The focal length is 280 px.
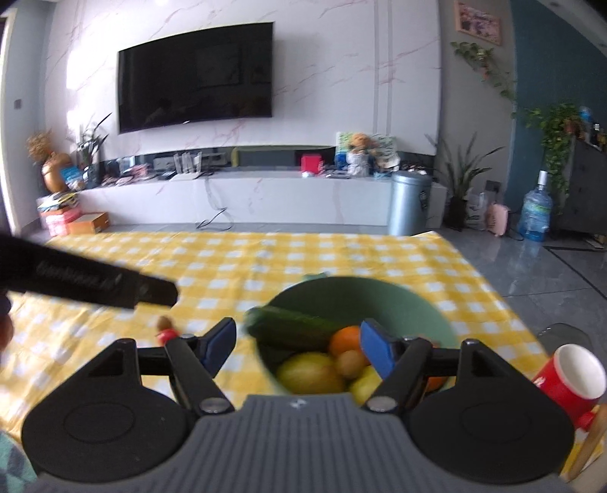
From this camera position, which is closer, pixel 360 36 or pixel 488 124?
pixel 360 36

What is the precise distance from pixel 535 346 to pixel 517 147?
233.2cm

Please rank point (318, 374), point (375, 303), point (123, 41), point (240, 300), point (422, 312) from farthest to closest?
point (123, 41) > point (240, 300) > point (375, 303) > point (422, 312) > point (318, 374)

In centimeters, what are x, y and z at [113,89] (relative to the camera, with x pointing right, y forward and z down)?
(-146.7, 159.8, -130.7)

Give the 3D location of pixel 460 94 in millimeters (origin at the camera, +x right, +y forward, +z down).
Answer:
(1224, 1643, -1217)

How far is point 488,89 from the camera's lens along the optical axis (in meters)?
1.590

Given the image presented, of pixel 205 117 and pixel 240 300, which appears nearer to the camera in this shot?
pixel 240 300

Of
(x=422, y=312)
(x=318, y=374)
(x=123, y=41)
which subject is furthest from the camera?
(x=123, y=41)

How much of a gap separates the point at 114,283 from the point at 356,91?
6.589 feet

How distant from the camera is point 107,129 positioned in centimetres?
176.1

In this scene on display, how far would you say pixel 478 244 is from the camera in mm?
1652

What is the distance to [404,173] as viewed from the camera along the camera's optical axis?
1.591 meters

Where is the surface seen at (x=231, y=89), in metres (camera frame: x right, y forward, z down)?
(-0.447, 1.618, -1.099)

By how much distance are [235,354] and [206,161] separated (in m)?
1.877

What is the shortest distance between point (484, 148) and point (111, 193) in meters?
2.913

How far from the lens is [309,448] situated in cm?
4.4

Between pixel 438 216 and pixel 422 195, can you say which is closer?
pixel 422 195

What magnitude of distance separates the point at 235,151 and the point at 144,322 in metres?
1.776

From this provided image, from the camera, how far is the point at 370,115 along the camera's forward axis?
1.768 m

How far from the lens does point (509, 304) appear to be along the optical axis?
1.054 m

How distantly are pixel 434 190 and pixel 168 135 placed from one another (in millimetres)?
1932

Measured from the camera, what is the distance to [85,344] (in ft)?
1.007

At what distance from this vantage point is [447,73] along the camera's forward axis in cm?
158.4
